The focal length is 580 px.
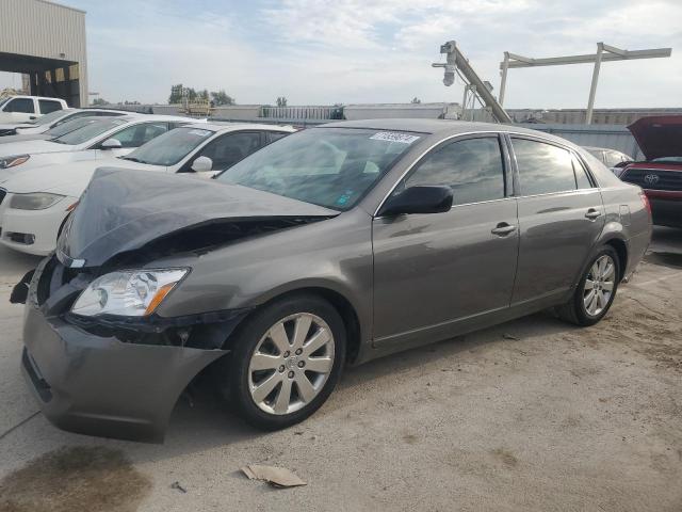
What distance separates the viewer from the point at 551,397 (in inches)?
141

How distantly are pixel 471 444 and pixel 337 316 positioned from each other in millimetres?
961

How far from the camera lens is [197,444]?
2840 mm

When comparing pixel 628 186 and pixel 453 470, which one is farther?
pixel 628 186

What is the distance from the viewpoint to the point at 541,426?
10.6ft

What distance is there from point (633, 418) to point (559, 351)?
988mm

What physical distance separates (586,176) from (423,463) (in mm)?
2946

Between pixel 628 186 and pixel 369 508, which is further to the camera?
pixel 628 186

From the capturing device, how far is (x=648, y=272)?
6.95m

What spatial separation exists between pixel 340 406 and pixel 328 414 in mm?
111

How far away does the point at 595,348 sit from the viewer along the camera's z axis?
4441 millimetres

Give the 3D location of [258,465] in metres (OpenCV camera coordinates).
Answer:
(-0.38, 0.97, 2.69)

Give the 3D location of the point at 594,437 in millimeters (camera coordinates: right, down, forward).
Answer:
(1373, 986, 3133)

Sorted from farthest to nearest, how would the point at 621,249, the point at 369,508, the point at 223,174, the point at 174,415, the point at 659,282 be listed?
the point at 659,282 > the point at 621,249 > the point at 223,174 > the point at 174,415 > the point at 369,508

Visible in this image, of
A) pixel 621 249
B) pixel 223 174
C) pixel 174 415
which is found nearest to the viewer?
pixel 174 415

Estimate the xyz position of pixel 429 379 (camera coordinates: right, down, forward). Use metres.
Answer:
(0.57, 0.79, 3.73)

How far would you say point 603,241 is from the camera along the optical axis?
4.64 m

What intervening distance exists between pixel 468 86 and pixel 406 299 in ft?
62.5

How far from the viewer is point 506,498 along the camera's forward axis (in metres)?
2.58

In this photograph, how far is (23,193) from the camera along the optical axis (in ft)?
18.1

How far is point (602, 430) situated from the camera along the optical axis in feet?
10.6

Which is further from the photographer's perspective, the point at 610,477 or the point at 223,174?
the point at 223,174

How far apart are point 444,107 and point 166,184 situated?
2022 centimetres
